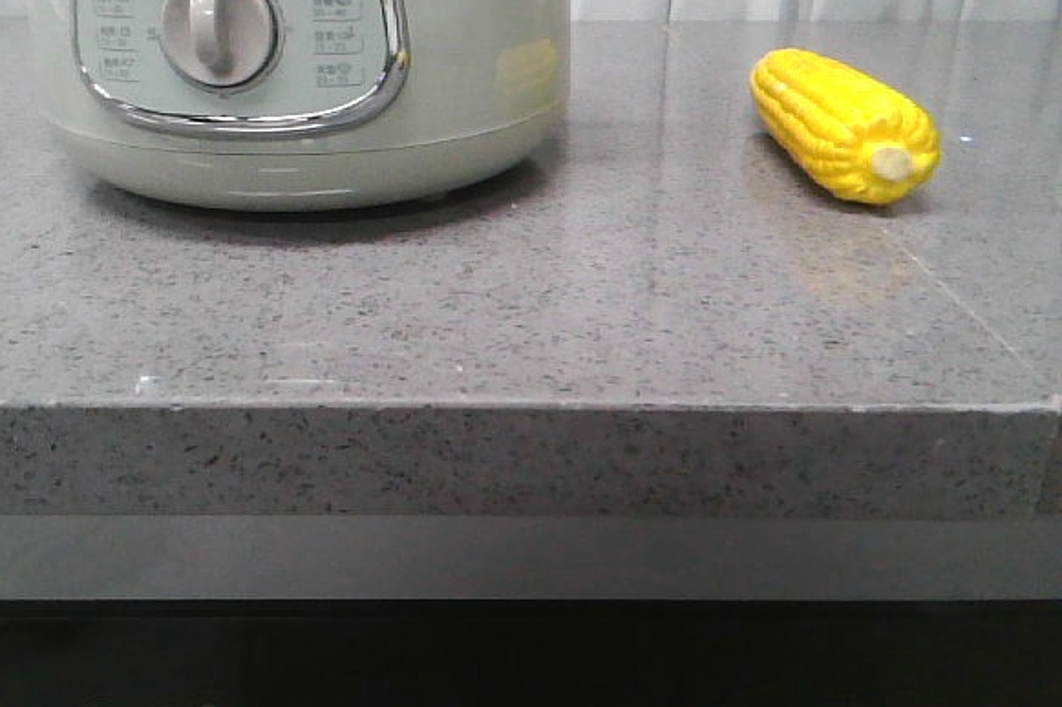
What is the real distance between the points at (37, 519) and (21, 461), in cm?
4.2
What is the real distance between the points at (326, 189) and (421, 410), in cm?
12.0
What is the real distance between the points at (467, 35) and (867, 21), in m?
0.629
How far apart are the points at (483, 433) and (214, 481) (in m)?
0.080
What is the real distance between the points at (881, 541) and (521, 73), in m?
0.216
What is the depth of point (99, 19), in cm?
32.2
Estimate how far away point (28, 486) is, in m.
0.263
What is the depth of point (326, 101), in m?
0.318
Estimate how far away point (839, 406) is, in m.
0.252
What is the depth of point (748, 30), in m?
0.848
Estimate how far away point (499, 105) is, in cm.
36.0
